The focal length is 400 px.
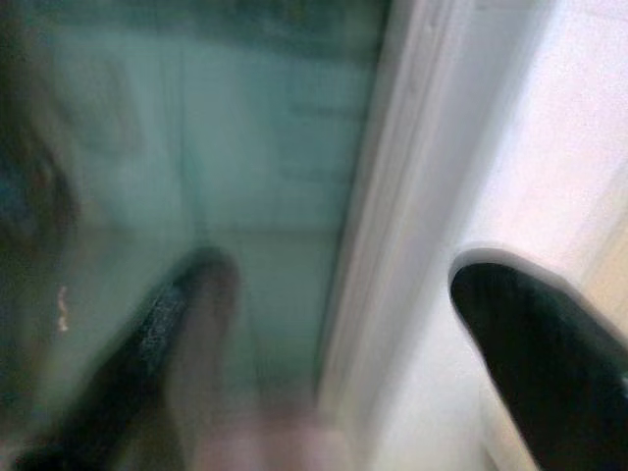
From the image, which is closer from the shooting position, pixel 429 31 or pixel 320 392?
pixel 429 31

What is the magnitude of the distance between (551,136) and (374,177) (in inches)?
9.90

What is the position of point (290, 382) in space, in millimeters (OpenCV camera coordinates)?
(-42, 307, 822)

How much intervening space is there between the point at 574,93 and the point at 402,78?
0.629 feet

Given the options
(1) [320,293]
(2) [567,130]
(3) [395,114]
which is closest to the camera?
(2) [567,130]

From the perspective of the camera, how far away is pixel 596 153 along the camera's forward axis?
37.1cm

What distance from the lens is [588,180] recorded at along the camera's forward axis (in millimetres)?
392

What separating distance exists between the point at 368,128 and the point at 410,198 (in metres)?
0.117

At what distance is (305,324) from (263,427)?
0.695 ft

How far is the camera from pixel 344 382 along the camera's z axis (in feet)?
2.723

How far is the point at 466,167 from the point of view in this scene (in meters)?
0.475

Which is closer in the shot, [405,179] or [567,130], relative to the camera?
[567,130]

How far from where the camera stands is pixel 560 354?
67mm

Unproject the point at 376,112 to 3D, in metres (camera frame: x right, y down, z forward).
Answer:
(0.085, -0.157, 0.521)

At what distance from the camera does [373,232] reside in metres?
0.647

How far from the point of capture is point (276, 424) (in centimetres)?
78.1

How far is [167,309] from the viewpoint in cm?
7.1

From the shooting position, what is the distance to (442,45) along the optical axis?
1.426 feet

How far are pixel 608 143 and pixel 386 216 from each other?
30.2 cm

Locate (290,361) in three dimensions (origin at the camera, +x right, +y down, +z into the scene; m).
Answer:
(-0.043, 0.272, 0.846)

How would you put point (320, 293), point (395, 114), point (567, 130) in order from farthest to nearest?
1. point (320, 293)
2. point (395, 114)
3. point (567, 130)

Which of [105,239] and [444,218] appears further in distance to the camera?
[105,239]

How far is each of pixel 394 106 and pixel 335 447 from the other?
24.70 inches
